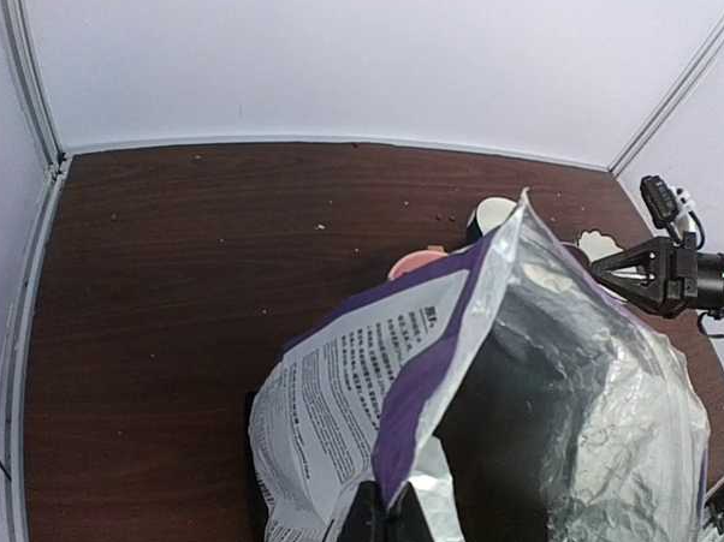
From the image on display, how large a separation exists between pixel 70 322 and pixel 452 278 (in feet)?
1.381

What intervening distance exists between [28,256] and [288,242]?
33.5cm

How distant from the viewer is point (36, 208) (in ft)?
1.367

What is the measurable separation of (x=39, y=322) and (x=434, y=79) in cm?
64.0

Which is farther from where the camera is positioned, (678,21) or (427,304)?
(678,21)

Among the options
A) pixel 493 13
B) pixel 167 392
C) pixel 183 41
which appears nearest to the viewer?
pixel 167 392

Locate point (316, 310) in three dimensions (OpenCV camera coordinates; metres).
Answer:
(-0.050, 0.044, 0.445)

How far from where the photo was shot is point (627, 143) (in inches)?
31.60

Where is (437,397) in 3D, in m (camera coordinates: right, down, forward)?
(0.018, 0.030, 0.091)

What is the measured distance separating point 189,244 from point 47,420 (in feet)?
0.842

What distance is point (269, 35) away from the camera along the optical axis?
18.63 inches

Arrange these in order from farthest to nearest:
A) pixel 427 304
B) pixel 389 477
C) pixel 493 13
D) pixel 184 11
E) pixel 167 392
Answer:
pixel 493 13
pixel 184 11
pixel 167 392
pixel 427 304
pixel 389 477

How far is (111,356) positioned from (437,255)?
0.376 meters

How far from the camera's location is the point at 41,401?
306mm

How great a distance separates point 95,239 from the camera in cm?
42.4

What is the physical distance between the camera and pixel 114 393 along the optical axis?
0.336 m

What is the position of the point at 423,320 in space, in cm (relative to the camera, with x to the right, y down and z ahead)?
(1.9, 1.5, 12.4)

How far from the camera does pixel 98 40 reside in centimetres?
39.5

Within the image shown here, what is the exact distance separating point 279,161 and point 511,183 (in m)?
0.403

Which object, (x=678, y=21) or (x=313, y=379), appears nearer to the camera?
(x=313, y=379)

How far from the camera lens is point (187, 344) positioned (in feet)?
1.266

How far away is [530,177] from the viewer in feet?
2.339

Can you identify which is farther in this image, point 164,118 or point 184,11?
point 164,118
